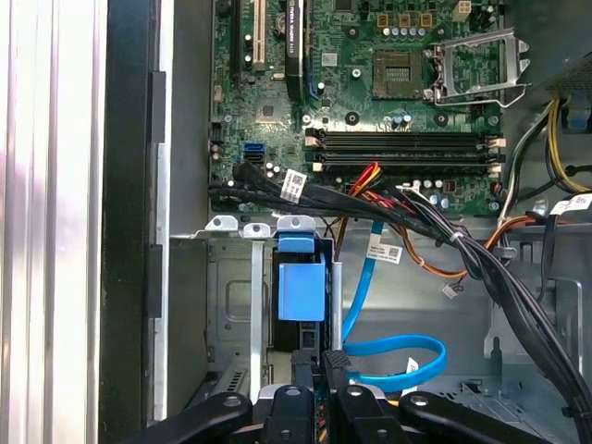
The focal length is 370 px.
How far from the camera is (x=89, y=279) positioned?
13.17 inches

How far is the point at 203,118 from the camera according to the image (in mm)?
288

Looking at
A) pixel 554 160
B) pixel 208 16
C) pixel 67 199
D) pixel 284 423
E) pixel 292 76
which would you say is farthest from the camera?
pixel 67 199

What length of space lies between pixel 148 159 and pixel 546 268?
242 mm

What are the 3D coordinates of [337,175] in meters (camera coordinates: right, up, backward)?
(0.036, 0.042, -0.305)

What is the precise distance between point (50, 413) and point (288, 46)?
375 millimetres

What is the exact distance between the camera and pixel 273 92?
0.313 meters

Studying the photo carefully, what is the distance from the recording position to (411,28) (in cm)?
31.0

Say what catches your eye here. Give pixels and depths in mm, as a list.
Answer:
- disk [302,291]: 167 mm
- small pale plug [450,289]: 316 mm
- motherboard [370,83]: 311 mm

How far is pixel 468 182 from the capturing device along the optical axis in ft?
1.005

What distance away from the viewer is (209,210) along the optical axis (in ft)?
1.031

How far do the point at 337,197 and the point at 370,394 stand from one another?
0.470 ft

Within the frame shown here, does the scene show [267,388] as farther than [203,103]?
No

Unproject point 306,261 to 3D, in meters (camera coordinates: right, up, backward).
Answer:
(0.006, -0.016, -0.171)

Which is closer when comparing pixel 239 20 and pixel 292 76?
pixel 292 76

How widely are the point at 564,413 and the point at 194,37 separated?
12.74 inches

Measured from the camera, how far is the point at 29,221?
337 mm

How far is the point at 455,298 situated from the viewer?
0.319m
